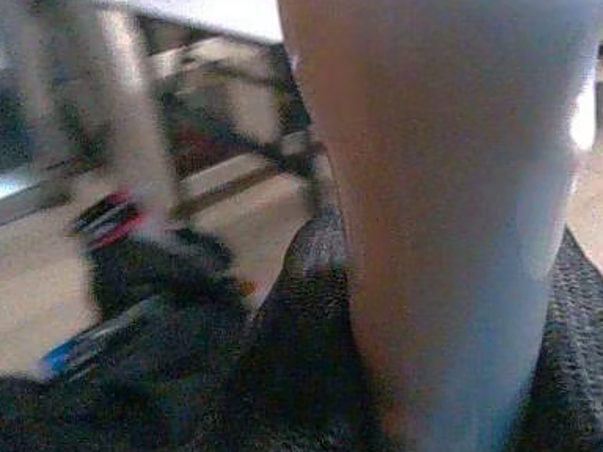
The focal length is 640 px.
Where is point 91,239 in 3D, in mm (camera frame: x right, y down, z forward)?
(-348, 22, 1120)

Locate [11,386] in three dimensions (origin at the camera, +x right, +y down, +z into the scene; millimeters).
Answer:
(-363, 202, 862)

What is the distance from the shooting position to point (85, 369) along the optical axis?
0.972 meters

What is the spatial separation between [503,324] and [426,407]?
11mm

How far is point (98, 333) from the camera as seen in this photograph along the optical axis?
39.58 inches

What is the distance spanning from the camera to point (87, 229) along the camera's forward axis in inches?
44.00

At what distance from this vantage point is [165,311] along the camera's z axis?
1.046 meters

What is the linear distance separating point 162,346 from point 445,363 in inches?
37.84

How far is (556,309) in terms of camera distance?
67 millimetres

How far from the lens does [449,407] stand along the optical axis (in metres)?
0.061

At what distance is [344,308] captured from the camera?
6.5 cm

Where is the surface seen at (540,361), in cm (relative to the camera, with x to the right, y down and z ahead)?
(2.5, 1.4, 6.6)

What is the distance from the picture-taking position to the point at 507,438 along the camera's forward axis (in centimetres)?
6.7

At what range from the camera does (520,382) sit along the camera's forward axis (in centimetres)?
6.3
